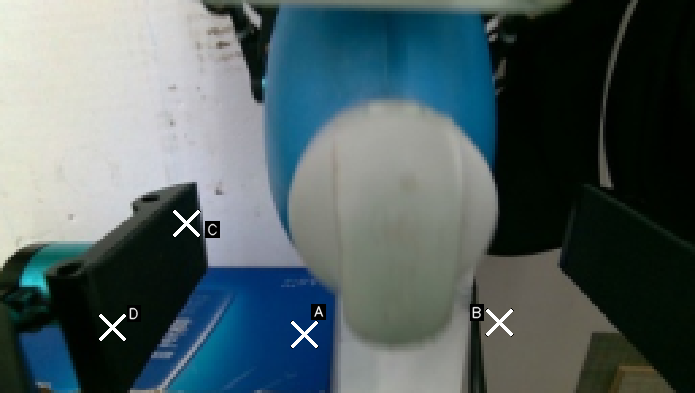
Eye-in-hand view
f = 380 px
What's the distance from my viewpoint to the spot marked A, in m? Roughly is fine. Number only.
0.29

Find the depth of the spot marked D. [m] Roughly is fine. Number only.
0.06

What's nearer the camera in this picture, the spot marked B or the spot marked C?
spot marked C

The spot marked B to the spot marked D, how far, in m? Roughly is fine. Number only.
1.18

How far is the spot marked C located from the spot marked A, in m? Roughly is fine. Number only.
0.22

